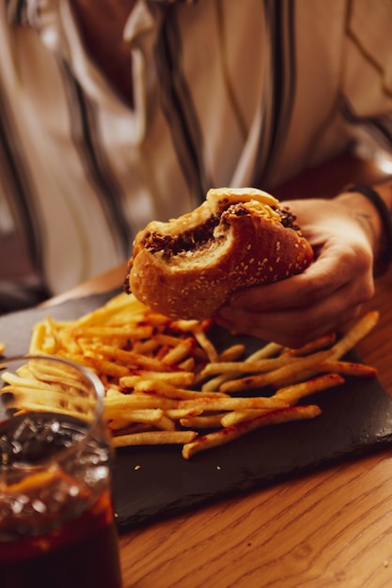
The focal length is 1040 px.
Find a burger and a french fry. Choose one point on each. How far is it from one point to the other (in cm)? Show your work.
Burger: at (215, 254), depth ~ 59.0 cm
French fry: at (247, 428), depth ~ 59.5 cm
Offset in the image plane ~ 10.2 cm
Depth offset = 59.5 - 59.0 = 0.5 cm
Distance = sqrt(offset in the image plane**2 + depth offset**2) = sqrt(10.2**2 + 0.5**2) = 10.2 cm
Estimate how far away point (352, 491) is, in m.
0.56
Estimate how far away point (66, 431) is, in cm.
48.8
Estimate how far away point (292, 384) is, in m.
0.62
